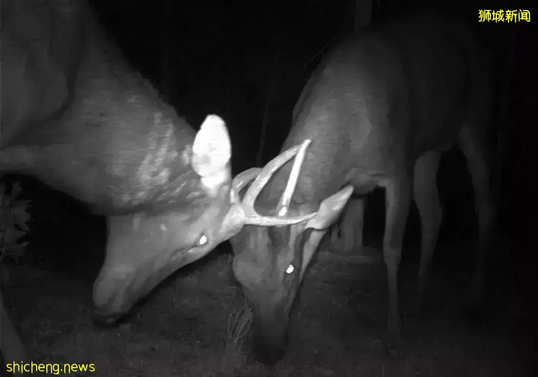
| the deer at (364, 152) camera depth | 87.7 inches |
